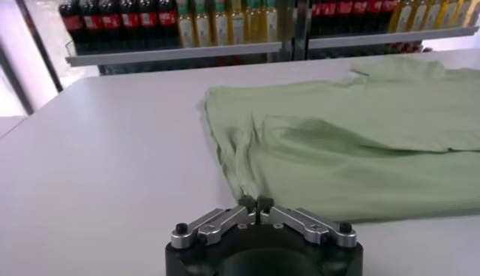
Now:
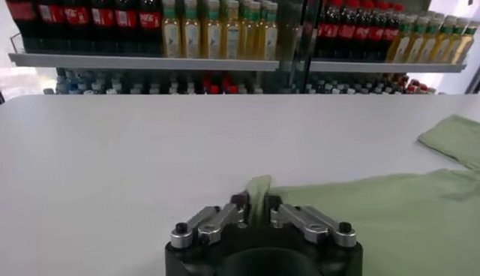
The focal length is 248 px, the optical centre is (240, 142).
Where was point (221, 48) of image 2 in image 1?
[229, 35]
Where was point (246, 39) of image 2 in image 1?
[250, 25]
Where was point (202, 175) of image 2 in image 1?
[192, 108]
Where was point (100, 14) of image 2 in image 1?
[129, 18]
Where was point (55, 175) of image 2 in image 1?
[107, 112]
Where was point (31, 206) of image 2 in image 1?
[96, 124]
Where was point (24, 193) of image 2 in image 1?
[92, 119]
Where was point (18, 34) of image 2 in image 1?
[70, 42]
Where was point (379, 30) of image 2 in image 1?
[377, 2]
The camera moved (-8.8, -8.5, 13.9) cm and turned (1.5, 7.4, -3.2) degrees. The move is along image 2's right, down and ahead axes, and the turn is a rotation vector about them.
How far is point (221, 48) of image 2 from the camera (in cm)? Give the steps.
In image 1: (229, 35)
Lens distortion: small
Corrected for the turn = (229, 35) rotated by (-1.5, -7.4, 3.2) degrees = (203, 40)
Disparity in x = 203 - 221 = -18 px
Pixels from centre = 203 - 240 = -37 px
Depth = (focal length * move right - pixels from centre * move ahead) / disparity = (248 * (-8.8) - (-37) * 13.9) / (-18) = (-2182.4 - (-514.3)) / (-18) = -1668.1 / (-18) = 92.7 cm
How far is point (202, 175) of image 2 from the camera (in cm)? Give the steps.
In image 1: (192, 108)
Lens distortion: small
Corrected for the turn = (192, 108) rotated by (-1.5, -7.4, 3.2) degrees = (160, 110)
Disparity in y = 110 - 175 = -65 px
Pixels from centre = 110 - 142 = -32 px
Depth = (focal length * move down - pixels from centre * move ahead) / disparity = (248 * (-8.5) - (-32) * 13.9) / (-65) = (-2108 - (-444.8)) / (-65) = -1663.2 / (-65) = 25.6 cm
